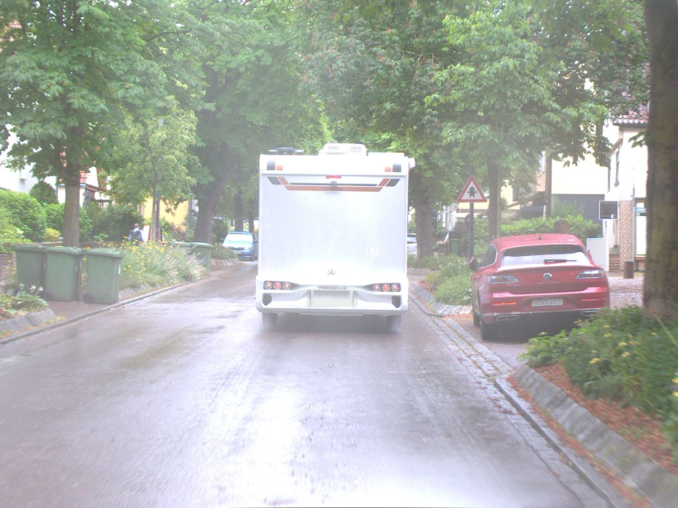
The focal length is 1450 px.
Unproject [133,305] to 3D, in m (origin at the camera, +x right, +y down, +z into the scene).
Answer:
(-4.02, 1.00, 28.48)

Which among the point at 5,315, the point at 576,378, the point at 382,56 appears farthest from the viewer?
the point at 382,56

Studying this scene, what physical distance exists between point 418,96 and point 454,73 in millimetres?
1078

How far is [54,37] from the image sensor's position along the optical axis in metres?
29.1

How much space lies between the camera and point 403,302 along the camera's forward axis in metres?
20.9

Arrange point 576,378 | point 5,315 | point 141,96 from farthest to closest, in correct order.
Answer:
point 141,96
point 5,315
point 576,378

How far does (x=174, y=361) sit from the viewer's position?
55.1 ft

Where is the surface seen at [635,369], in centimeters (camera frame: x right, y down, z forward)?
(217, 84, 1062)

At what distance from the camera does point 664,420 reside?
9.97 metres

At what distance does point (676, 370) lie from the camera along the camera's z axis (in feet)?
32.2

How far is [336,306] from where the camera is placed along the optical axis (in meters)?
20.9

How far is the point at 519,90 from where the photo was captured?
28.9 metres

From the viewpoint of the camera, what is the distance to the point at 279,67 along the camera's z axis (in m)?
56.6

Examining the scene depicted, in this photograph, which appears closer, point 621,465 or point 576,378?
point 621,465

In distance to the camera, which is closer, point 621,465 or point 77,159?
point 621,465

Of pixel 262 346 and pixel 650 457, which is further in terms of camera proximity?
pixel 262 346

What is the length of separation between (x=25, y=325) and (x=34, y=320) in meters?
0.95

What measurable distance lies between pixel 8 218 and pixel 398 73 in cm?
1531

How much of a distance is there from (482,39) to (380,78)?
9.68ft

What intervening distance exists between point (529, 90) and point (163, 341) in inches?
476

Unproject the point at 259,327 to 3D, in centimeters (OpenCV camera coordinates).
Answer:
(-122, 112, 2235)

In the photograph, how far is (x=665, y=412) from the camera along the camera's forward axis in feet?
32.6

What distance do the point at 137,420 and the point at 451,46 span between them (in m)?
22.0
